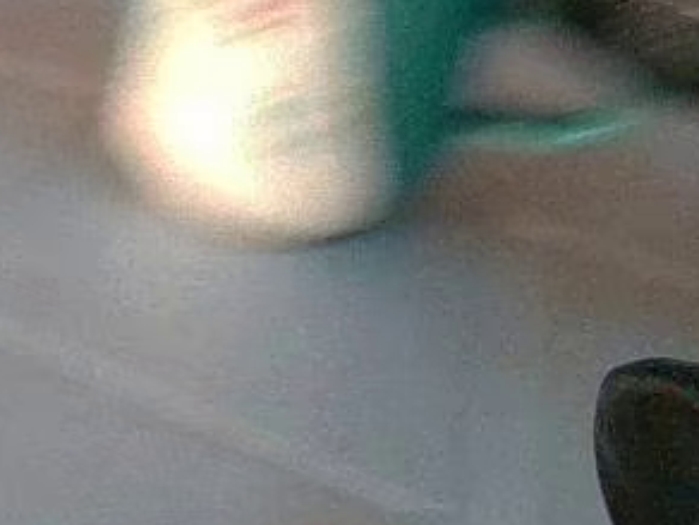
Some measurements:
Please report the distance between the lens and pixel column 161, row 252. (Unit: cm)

around 20.7 cm

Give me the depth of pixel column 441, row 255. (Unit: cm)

around 22.5 cm

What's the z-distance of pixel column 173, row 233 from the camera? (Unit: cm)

around 21.4 cm

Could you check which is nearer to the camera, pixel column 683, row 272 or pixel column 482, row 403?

pixel column 482, row 403

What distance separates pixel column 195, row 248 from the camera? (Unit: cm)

around 21.1 cm

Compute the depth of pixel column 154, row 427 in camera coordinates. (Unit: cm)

around 16.3 cm

